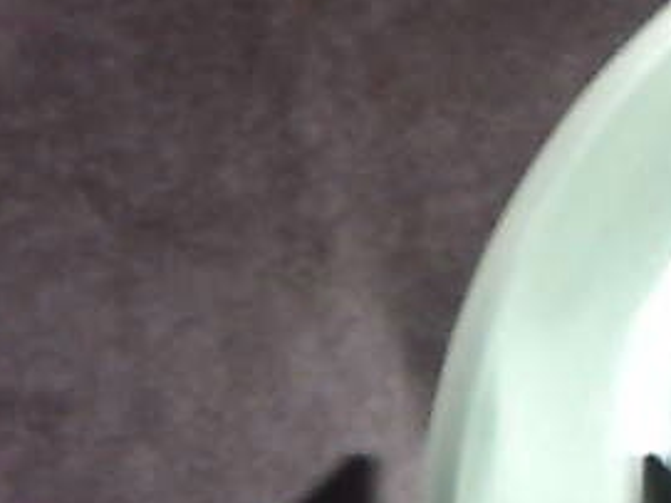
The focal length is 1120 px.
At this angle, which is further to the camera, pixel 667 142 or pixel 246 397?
pixel 246 397

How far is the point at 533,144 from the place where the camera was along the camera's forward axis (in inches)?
6.15

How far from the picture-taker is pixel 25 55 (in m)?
0.155

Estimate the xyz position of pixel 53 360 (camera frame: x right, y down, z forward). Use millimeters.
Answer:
(-37, 14, 159)

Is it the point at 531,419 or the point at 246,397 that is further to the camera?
the point at 246,397

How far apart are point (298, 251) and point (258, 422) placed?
2.4 cm

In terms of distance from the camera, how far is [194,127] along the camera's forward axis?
15.6 cm

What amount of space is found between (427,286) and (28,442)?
0.186ft

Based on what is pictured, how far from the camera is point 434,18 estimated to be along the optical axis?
0.155 metres

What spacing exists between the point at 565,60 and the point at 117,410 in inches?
3.07

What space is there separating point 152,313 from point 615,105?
81 mm

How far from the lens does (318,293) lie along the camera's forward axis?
158 millimetres

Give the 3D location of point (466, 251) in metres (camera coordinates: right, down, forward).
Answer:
(0.018, 0.000, 0.157)

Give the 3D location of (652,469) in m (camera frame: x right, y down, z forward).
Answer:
(0.032, 0.023, 0.113)

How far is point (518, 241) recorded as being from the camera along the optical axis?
0.099 meters

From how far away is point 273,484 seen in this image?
0.160 meters

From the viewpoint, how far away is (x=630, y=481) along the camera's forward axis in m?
0.148

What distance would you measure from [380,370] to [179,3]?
5.7 centimetres

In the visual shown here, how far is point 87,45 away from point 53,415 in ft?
0.162

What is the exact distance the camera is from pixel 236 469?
16.0 centimetres
